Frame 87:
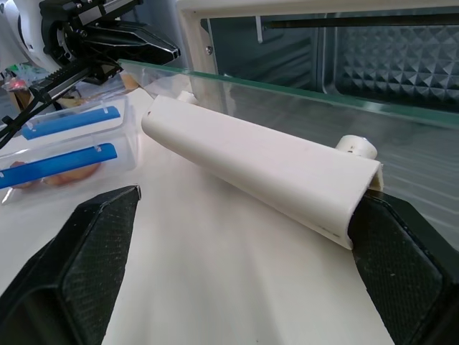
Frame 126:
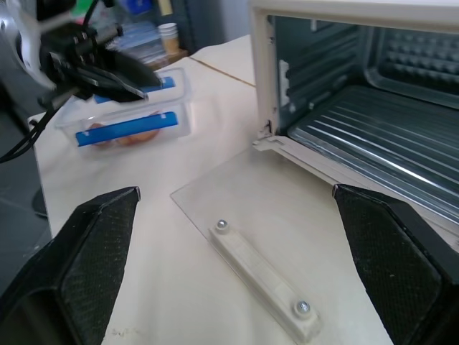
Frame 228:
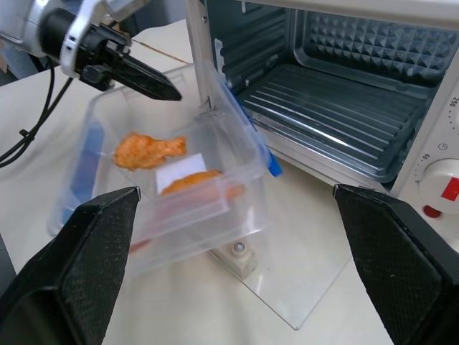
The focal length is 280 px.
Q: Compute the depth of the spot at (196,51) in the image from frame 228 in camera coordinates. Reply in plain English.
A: It's roughly 13 inches from the lens.
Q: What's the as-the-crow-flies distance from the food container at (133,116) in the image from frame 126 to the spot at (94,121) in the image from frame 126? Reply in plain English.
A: I'd say 2 inches.
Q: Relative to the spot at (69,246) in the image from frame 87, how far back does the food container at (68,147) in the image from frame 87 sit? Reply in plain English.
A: I'd say 11 inches.
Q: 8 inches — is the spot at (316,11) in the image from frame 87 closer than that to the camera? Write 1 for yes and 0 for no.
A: 1
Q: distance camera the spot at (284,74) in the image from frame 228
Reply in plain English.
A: Depth: 16 inches.
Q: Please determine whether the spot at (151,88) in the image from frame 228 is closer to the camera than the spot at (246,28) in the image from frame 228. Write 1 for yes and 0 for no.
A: 1
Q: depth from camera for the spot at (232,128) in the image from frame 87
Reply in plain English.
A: About 5 inches from the camera.
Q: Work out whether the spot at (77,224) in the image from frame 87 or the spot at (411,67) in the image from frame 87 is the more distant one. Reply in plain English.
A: I think the spot at (411,67) in the image from frame 87.
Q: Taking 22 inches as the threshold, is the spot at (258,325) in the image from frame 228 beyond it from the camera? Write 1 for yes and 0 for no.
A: 0
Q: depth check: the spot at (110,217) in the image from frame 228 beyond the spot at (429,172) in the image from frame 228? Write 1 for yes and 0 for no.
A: 0
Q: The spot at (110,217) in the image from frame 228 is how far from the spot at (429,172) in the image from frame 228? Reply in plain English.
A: The distance is about 9 inches.
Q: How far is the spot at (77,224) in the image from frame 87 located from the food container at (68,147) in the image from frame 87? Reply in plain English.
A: About 12 inches.
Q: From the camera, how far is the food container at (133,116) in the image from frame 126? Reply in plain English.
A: Maybe 16 inches.
